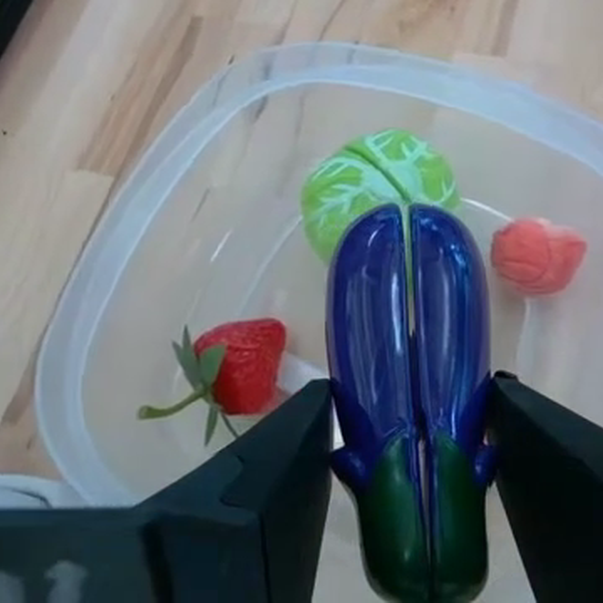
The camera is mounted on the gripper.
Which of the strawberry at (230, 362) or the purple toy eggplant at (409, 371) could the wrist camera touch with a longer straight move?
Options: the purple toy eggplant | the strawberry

the strawberry

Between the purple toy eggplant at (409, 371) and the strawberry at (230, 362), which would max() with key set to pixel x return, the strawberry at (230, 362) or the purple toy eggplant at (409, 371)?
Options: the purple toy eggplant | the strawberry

the purple toy eggplant

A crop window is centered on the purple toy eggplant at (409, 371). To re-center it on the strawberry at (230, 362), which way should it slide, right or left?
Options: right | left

left

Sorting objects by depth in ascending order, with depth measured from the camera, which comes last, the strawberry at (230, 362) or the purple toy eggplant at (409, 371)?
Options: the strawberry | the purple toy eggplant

the strawberry

